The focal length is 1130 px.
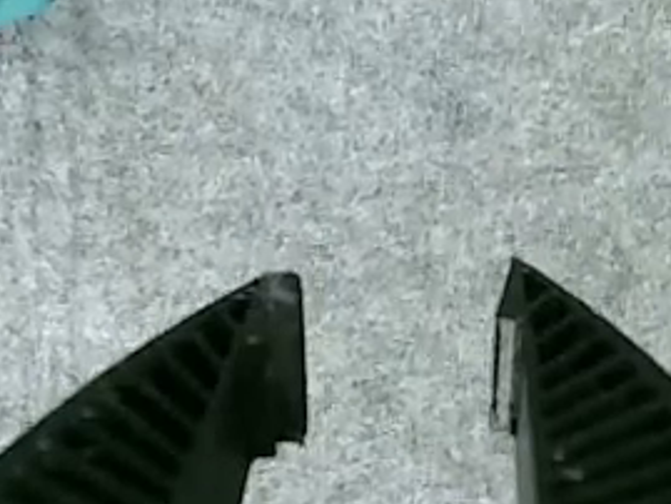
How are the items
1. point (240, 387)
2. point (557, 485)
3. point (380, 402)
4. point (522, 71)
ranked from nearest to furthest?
point (557, 485)
point (240, 387)
point (522, 71)
point (380, 402)

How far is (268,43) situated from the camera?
0.231 meters

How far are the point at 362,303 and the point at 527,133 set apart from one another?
0.053 metres

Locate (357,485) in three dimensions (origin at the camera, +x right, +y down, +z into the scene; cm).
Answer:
(0.5, 5.4, 27.3)

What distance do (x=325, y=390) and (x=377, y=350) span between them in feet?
0.051

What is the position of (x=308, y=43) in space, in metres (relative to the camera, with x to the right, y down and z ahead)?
(-0.006, -0.043, 0.231)

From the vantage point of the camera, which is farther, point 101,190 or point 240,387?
point 101,190

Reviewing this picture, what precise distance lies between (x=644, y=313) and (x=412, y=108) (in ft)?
0.229

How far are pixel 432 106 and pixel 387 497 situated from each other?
0.315 feet

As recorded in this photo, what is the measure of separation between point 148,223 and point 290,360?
0.418 ft

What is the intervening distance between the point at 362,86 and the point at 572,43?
0.144 feet

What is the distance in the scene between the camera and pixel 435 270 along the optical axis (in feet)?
0.822

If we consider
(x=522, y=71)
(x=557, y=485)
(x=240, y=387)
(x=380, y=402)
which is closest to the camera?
(x=557, y=485)

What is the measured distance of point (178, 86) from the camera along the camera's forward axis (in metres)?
0.236

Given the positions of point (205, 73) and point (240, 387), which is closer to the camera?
point (240, 387)

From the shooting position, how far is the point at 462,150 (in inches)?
9.42

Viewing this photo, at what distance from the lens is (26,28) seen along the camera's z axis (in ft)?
0.761

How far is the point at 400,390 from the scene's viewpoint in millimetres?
263

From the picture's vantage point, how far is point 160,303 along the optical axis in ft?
0.839

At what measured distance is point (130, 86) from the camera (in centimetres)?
23.6

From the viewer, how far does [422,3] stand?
0.744 feet

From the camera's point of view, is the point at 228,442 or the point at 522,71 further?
the point at 522,71

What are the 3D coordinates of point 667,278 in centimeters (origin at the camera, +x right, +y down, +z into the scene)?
(7.2, 0.6, 25.0)
